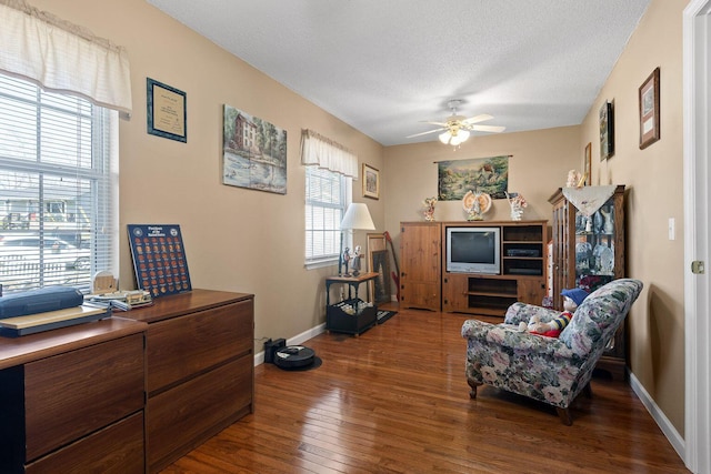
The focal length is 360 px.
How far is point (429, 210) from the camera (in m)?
5.789
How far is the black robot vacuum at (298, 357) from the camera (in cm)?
316.8
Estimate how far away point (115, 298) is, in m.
1.913
